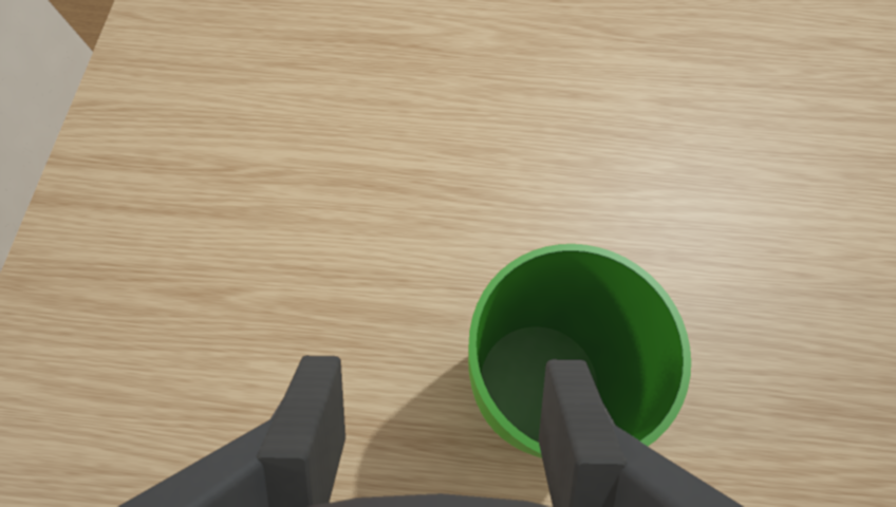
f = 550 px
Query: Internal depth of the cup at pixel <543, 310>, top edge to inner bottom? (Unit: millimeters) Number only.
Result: 79
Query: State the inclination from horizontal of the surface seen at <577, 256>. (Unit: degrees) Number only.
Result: 89
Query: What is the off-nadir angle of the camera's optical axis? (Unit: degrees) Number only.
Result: 21
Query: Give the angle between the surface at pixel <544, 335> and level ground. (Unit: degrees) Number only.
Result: 0
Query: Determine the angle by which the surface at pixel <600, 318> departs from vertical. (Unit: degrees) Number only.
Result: 4
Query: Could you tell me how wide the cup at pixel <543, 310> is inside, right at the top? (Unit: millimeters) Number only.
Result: 59
